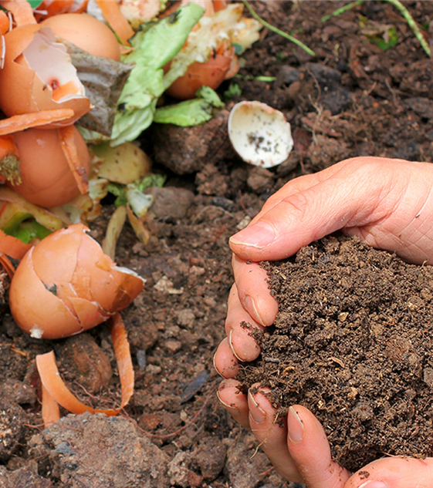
<question>I'm curious how wide the eggshell with dirt inside at (259, 134) is. Give it in millimetres. Digits only.</question>
<answer>36</answer>
<question>Does the cracked eggshell piece at (68, 285) measure less than 26 mm from side to side? Reply YES or NO.</question>
<answer>NO</answer>
<question>Estimate the green vegetable scrap at (191, 109)'s real width, not how big it looks in the image. Give it in millimetres. Digits only.</question>
<answer>13</answer>
<question>When you look at this picture and think about how far things are from the camera, which would you say is nearer, the cracked eggshell piece at (68, 285) or the eggshell with dirt inside at (259, 134)?</question>
<answer>cracked eggshell piece</answer>
<question>Next: the orange carrot peel at (66, 394) or the green vegetable scrap at (191, 109), which is closer to the camera?</question>
<answer>orange carrot peel</answer>
<question>what's the real distance the green vegetable scrap at (191, 109) to the orange carrot peel at (66, 394)
Give it in millimetres. Digits only.</question>
<answer>152</answer>
